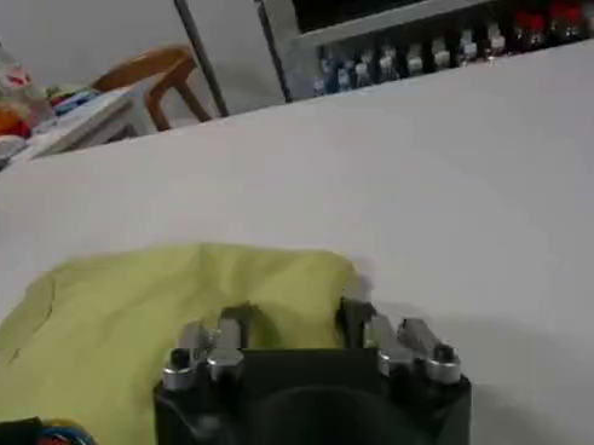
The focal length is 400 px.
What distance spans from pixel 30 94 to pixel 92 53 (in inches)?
55.62

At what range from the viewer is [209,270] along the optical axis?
0.962ft

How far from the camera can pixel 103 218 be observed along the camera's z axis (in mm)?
443

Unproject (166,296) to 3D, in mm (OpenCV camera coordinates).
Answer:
(-92, 53, 280)

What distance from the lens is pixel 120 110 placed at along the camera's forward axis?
3.335 feet

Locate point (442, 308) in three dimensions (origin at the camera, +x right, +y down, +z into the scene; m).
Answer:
(0.078, 0.047, 0.216)

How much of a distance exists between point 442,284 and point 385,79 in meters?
1.100

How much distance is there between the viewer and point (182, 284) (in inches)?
11.25

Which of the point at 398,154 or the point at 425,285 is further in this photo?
the point at 398,154

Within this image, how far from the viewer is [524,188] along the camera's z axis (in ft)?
0.893

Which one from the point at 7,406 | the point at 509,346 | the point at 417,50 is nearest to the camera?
the point at 509,346

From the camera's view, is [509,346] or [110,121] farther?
[110,121]

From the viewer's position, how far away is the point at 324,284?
0.239 metres

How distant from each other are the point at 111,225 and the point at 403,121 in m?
0.321

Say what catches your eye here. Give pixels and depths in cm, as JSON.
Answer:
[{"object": "shirt", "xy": [151, 321], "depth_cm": 26.7}]

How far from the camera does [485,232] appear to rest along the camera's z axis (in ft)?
0.821

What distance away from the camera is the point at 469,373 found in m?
0.183

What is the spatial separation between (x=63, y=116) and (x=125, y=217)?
79.8 cm
